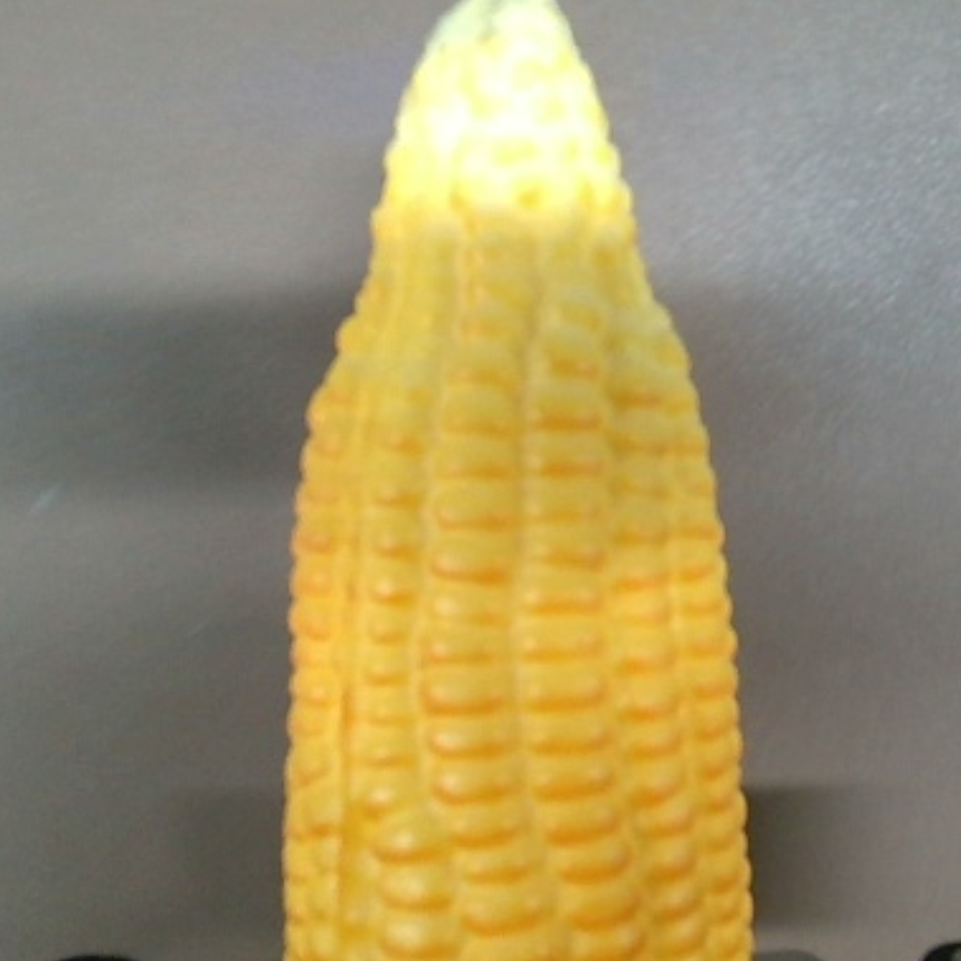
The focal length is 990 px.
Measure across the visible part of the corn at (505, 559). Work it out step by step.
Actual size ≈ 4.3 cm
Edge pixels: (295, 559), (721, 559)
Size in pixels = 721 - 295 = 426 px
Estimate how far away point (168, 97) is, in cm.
14.4
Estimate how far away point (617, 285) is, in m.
0.10
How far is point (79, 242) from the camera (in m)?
0.15
